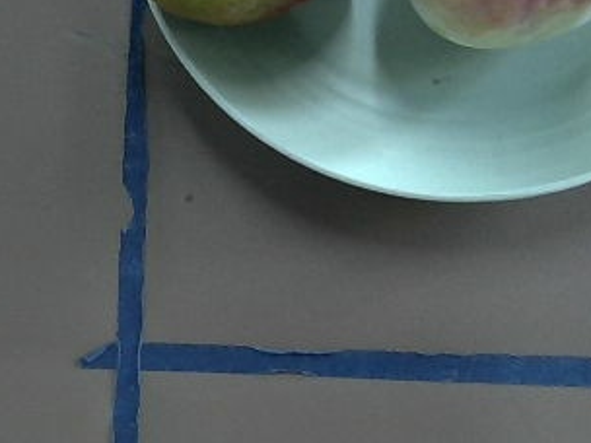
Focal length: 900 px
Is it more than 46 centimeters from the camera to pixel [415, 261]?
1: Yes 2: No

2

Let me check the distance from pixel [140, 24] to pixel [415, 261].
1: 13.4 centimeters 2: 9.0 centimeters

1

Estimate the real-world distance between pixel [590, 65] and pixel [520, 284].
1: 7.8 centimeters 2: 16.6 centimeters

1

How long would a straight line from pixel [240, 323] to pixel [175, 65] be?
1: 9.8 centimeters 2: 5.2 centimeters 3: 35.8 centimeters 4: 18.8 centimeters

1

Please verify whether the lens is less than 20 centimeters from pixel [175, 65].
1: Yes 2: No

2

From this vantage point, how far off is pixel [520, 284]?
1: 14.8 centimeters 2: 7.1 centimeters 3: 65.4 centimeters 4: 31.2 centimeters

4

